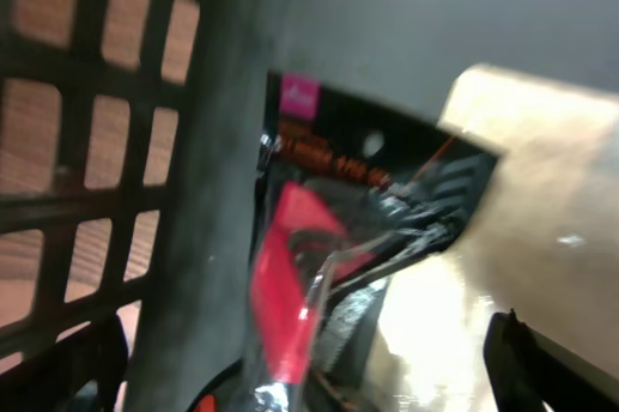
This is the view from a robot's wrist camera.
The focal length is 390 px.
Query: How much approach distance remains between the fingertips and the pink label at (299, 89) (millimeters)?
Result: I'd say 63 millimeters.
